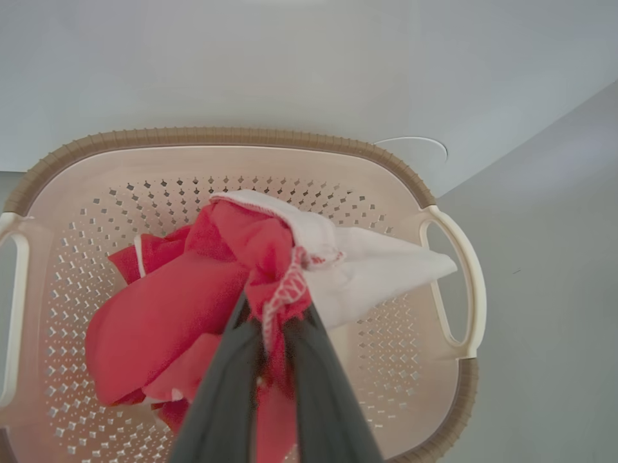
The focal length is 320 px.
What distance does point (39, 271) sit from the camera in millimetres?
220

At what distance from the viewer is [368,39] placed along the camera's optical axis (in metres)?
0.205

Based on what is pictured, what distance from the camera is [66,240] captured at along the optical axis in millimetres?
245

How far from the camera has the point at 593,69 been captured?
24.2 centimetres

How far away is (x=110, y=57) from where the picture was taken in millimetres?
197

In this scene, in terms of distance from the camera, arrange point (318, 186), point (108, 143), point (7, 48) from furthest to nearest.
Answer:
1. point (318, 186)
2. point (108, 143)
3. point (7, 48)

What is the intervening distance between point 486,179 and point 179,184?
505 millimetres

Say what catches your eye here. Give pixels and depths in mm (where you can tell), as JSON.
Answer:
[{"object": "basket", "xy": [221, 136], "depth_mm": 263}, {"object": "clothes", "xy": [162, 321]}]

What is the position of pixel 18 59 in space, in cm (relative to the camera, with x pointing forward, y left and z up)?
(18.9, 18.9, 11.3)

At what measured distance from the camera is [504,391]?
1.380 feet

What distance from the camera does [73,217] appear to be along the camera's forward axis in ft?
0.815

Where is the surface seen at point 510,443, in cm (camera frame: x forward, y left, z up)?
(39.6, -25.8, -27.1)

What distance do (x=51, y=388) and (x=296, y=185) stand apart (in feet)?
0.831

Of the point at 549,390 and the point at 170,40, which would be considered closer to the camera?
the point at 170,40

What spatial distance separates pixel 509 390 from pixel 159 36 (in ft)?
1.786

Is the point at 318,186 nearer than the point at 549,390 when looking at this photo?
Yes

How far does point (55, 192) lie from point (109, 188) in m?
0.041

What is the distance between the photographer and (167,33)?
18.8cm
